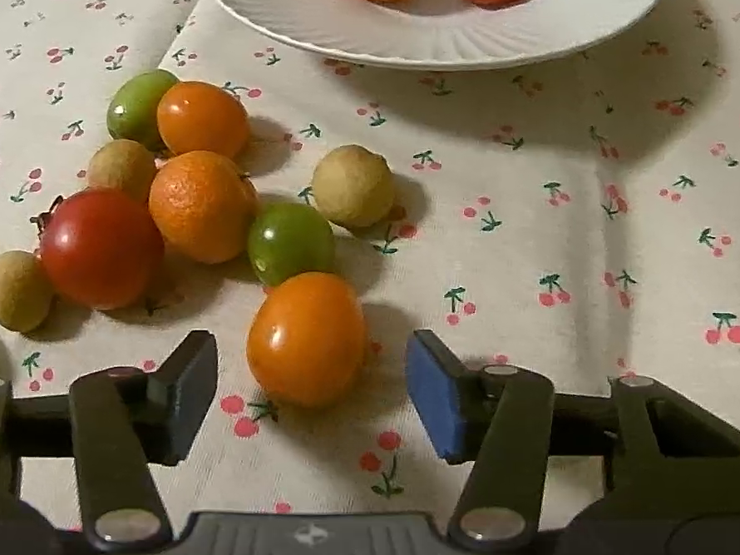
How wide must the gripper open to fit around the orange fruit @ (306, 334)? Answer: roughly 2.8 cm
how far away is the orange tomato @ (195, 113) from the camera in this shot Answer: roughly 21.9 cm
Estimate the camera's range to the orange fruit @ (306, 334). Answer: roughly 13.8 cm
Estimate the distance that separates the orange fruit @ (306, 334) and the orange tomato @ (195, 113). Answer: roughly 10.9 cm
